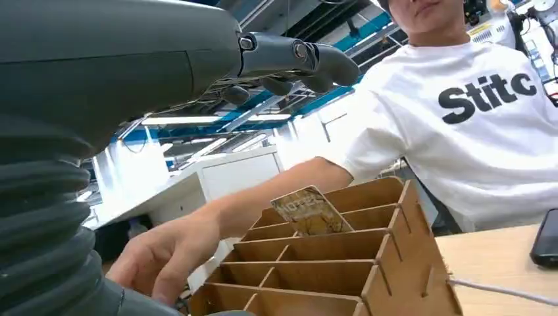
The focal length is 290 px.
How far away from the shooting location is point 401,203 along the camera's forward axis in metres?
0.21

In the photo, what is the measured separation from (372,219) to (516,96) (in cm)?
54.4

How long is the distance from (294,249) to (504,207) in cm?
49.3

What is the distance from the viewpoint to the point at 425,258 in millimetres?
209

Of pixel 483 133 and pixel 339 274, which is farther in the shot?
pixel 483 133

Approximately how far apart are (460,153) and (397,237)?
460 millimetres

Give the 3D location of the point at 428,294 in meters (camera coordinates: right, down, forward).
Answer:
(0.104, 0.093, 0.196)

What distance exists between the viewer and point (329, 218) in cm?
21.8

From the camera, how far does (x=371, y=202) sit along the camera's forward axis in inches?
9.75

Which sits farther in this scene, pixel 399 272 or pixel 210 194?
pixel 210 194

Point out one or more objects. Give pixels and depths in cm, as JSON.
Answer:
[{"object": "gold patterned card", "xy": [309, 209], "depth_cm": 22.2}, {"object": "slotted wooden box", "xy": [394, 243], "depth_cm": 18.6}]

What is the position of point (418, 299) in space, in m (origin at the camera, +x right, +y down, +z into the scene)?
(0.093, 0.092, 0.188)

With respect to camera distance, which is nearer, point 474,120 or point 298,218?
point 298,218

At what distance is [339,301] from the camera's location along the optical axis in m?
0.17

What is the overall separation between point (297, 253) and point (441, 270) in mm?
114

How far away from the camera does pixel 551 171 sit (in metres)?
0.51

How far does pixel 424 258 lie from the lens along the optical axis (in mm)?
208

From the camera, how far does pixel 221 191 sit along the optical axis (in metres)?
0.50
